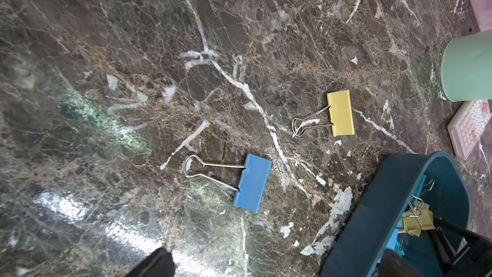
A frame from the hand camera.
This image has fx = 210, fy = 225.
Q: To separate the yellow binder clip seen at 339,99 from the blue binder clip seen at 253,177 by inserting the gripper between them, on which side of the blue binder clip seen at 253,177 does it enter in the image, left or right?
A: right
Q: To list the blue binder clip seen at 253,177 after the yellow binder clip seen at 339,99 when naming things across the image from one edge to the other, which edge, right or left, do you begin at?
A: right
